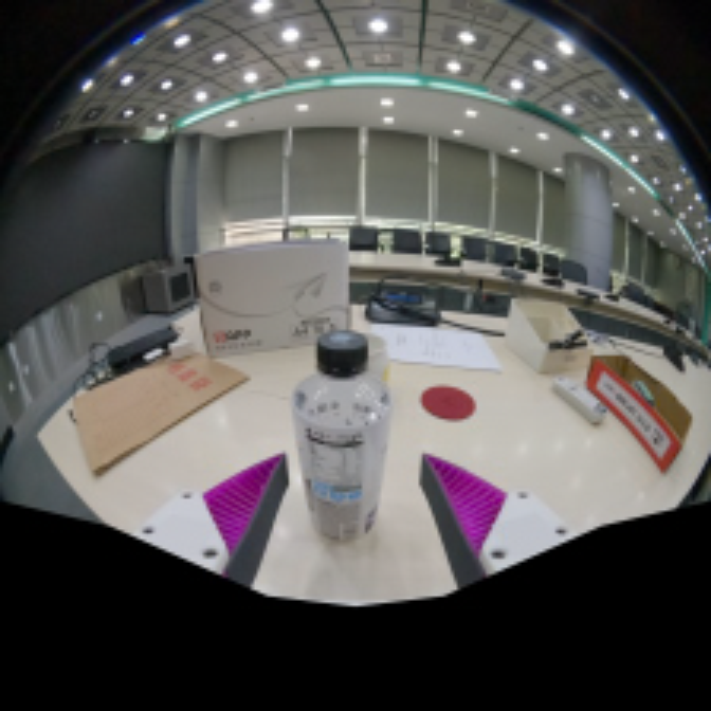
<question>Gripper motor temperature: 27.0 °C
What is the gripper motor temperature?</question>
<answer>The gripper motor temperature is 27.0 °C.</answer>
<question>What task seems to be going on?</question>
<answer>The gripper seems to be about to grasp the bottle on the table.</answer>
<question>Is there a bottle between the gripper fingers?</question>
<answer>Yes, there is.</answer>
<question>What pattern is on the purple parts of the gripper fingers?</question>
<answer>Ridged</answer>
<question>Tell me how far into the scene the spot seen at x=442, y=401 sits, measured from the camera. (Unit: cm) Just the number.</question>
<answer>42.5</answer>
